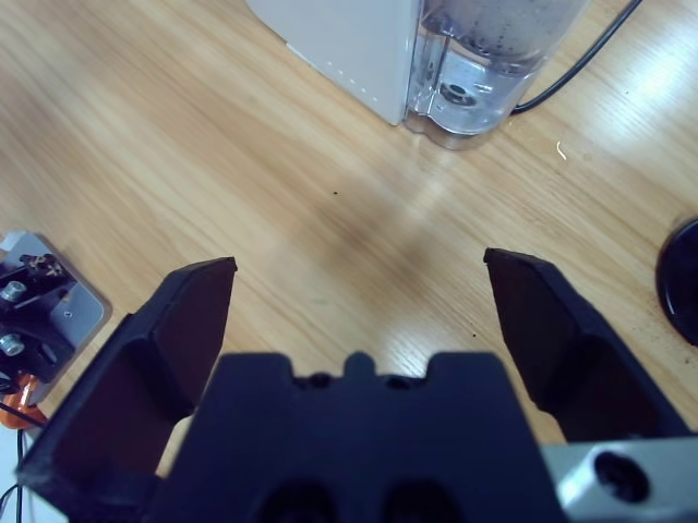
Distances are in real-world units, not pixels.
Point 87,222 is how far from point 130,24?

Roughly 19.5 cm

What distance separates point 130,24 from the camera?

Roughly 29.9 cm

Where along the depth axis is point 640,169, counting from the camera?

Roughly 25.9 cm

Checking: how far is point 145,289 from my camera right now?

Roughly 27.2 cm

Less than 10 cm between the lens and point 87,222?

No

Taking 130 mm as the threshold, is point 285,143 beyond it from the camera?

Yes

